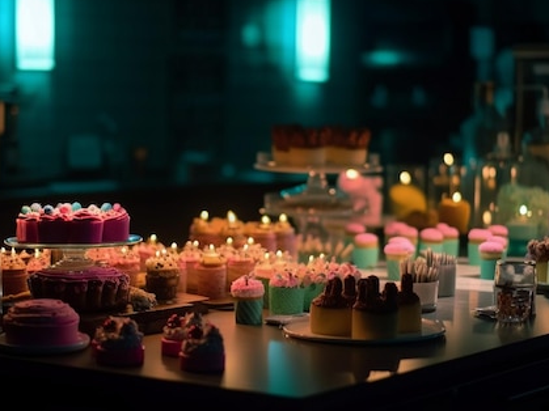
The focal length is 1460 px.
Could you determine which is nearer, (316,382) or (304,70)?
(316,382)

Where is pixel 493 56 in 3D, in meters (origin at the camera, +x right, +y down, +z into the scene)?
(1.59, -1.08, 10.69)

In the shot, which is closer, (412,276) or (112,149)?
(412,276)

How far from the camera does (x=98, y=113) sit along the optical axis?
929 centimetres

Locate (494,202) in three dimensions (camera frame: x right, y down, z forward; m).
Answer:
(0.95, -0.01, 6.34)

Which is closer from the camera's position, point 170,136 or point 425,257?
point 425,257

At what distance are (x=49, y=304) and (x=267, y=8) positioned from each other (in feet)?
22.9

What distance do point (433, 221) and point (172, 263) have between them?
5.94 feet

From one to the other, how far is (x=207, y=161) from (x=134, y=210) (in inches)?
67.5

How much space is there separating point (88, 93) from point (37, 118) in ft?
1.56

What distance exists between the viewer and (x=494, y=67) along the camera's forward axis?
421 inches

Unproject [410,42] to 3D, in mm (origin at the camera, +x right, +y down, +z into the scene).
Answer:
(997, -1194, 10733)

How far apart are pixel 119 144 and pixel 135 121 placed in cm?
21

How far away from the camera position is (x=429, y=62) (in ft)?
34.9

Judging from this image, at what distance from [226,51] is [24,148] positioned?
75.6 inches

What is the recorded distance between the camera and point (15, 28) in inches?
334

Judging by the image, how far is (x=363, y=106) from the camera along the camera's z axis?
11.3m

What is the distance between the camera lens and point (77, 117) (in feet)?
30.0

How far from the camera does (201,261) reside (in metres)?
4.72

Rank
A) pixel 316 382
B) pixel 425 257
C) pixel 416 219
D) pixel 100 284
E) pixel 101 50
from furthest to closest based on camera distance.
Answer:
pixel 101 50 → pixel 416 219 → pixel 425 257 → pixel 100 284 → pixel 316 382

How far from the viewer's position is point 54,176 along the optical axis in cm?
900

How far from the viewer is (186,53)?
9779 mm

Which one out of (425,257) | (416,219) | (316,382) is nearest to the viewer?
(316,382)
